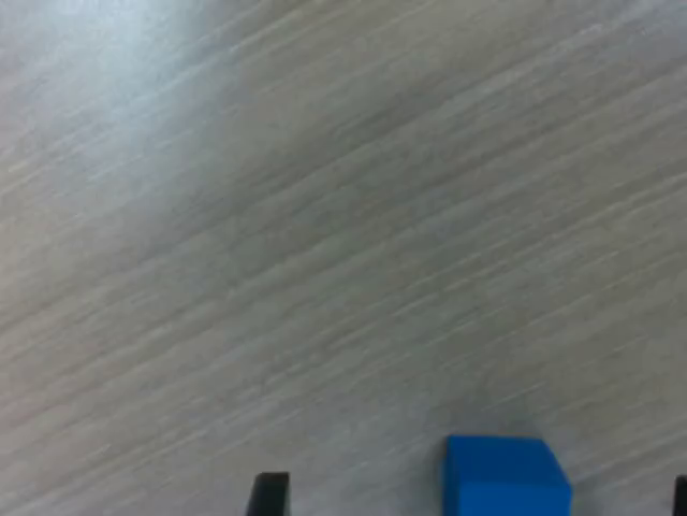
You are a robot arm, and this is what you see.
What is the depth value of point [223, 91]? No need to be exact. 17 cm
Can you tell how far the cube seen at [506, 476] is from the camera? No need to be exact. 15 cm
What depth would a depth sensor at the camera report for point [432, 421]? No need to be exact. 18 cm
Looking at this photo, what's the depth of point [178, 166]? No need to be exact. 17 cm
Tell me the distance from the viewpoint to point [603, 380]. No need to be exact. 17 cm
How far is point [118, 439] from me, looking through this camera? No need to be exact. 18 cm
